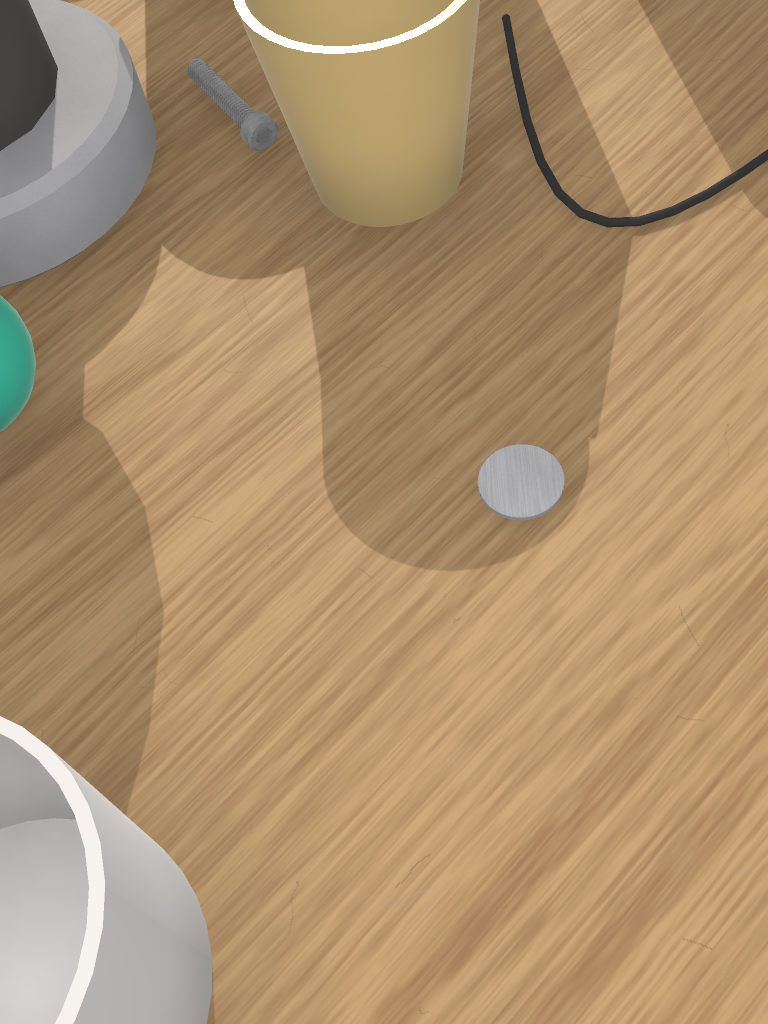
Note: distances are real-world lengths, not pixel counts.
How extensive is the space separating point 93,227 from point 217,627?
15.7 centimetres

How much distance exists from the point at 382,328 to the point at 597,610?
0.385 feet

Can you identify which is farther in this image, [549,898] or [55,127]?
[55,127]

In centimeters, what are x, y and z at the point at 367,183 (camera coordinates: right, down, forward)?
(-0.5, -10.5, 36.5)

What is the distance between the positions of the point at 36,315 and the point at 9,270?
0.056 ft

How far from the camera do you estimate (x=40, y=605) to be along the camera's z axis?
0.33m

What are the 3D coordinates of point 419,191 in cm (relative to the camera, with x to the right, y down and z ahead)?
(1.2, -10.4, 37.3)

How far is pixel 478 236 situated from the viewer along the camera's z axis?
0.38m

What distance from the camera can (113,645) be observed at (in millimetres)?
318

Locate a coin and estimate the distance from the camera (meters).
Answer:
(521, 482), 0.326 meters

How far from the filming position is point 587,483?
0.33 meters

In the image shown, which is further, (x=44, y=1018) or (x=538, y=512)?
(x=538, y=512)

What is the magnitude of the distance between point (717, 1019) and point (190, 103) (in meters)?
0.35

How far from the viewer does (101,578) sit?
0.33 metres

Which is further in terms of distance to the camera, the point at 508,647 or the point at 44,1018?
the point at 508,647

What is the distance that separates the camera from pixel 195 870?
283mm

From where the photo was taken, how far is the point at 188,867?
0.932 feet

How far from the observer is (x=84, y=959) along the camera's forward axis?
0.20 m
